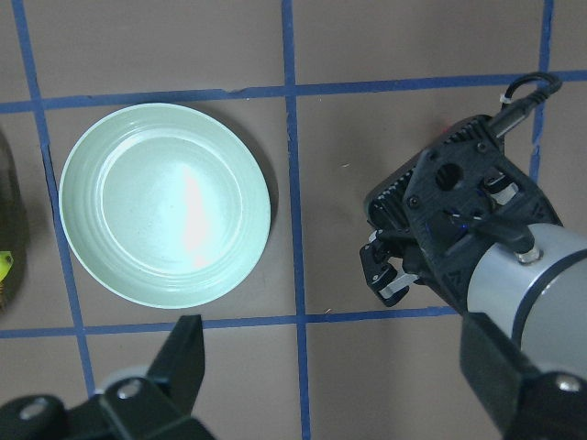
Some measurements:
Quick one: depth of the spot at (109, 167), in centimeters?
Depth: 41.3 cm.
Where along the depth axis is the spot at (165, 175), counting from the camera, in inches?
Approximately 16.5 in.
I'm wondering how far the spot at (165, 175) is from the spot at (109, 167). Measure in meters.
Looks like 0.053 m.
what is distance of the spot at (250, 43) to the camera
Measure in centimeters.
Estimated at 39.4 cm.
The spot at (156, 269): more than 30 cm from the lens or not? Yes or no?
Yes.
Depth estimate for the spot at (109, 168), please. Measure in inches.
Close to 16.3 in.
